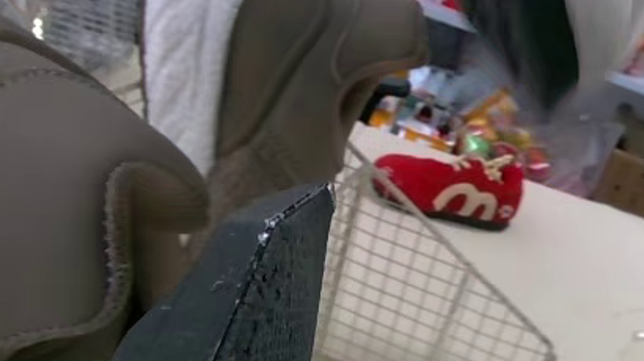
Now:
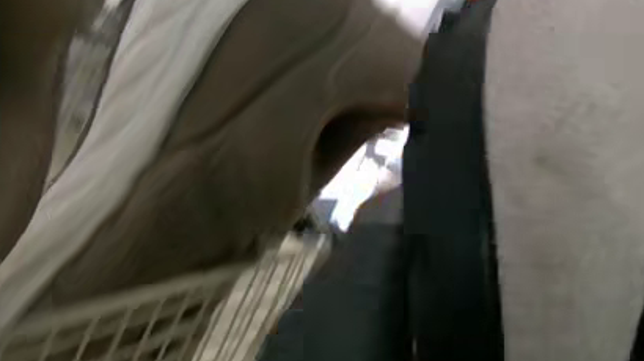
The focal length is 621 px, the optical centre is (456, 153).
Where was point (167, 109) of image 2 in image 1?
[209, 121]
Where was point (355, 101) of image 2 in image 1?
[360, 75]
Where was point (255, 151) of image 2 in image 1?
[293, 140]
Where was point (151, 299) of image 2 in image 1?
hidden
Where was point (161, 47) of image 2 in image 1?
[184, 71]
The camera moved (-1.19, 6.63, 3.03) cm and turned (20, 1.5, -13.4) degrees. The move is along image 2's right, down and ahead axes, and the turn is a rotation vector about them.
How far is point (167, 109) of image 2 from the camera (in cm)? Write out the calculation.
Same point in image 1: (209, 121)
Lens distortion: small
Corrected for the turn = (209, 121) rotated by (-20, -1.5, 13.4) degrees = (172, 280)
Shift in y = 280 − 109 = 171 px
Pixels from centre = 280 − 153 = 127 px
Depth = (focal length × move down − pixels from centre × move ahead) / shift = (621 × 6.63 − 127 × 3.03) / 171 = (4117.23 − 384.81) / 171 = 3732.42 / 171 = 21.8 cm
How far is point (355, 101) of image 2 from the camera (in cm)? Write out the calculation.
Same point in image 1: (360, 75)
Lens distortion: small
Corrected for the turn = (360, 75) rotated by (-20, -1.5, 13.4) degrees = (337, 270)
Shift in y = 270 − 101 = 169 px
Pixels from centre = 270 − 153 = 117 px
Depth = (focal length × move down − pixels from centre × move ahead) / shift = (621 × 6.63 − 117 × 3.03) / 169 = (4117.23 − 354.51) / 169 = 3762.72 / 169 = 22.3 cm
